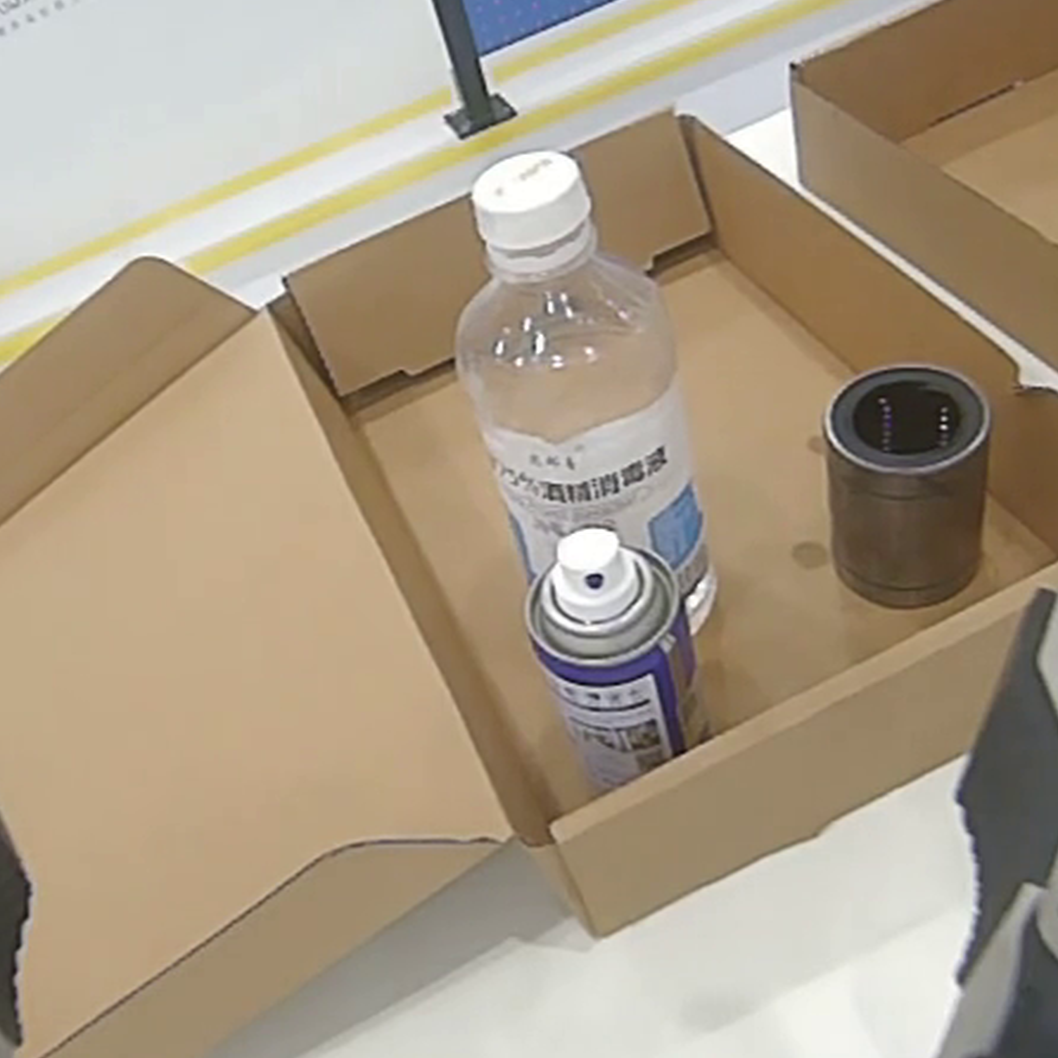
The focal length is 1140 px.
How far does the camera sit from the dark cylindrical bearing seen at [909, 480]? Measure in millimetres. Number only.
351

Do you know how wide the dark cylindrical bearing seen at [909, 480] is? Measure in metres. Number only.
0.048

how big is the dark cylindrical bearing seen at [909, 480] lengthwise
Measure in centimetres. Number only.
8.3

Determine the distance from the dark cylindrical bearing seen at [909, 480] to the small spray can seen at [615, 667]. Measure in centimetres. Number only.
12.0

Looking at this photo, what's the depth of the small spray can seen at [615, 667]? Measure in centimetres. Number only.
30.6

